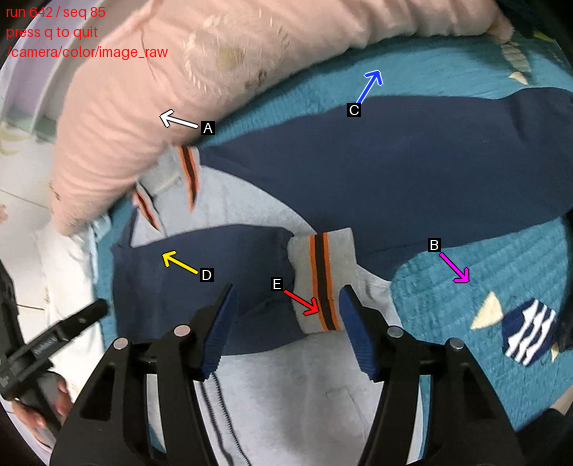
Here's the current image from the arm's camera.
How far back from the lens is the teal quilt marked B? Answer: 17.8 centimetres
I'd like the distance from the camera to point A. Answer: 24.2 centimetres
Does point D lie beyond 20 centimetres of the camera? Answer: yes
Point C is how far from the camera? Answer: 24.0 centimetres
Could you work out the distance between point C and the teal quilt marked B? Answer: 30.2 centimetres
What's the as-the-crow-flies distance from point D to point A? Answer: 21.4 centimetres
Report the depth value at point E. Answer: 21.3 centimetres
